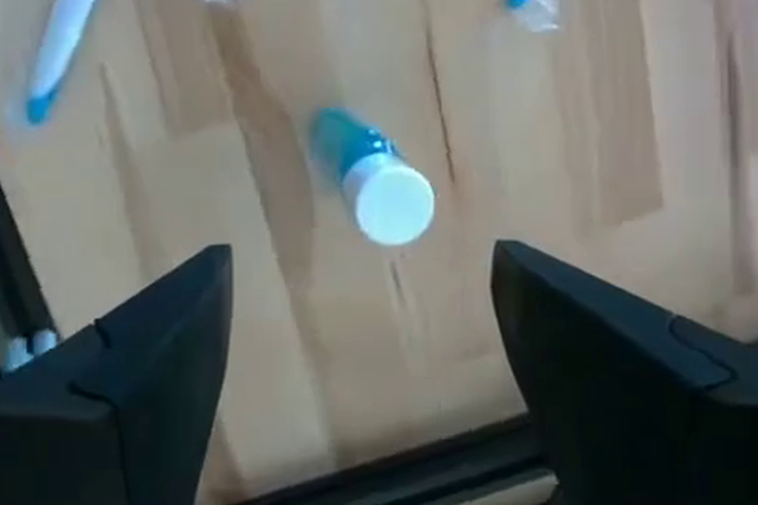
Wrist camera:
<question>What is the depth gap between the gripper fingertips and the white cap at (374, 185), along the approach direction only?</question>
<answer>6.6 centimetres</answer>
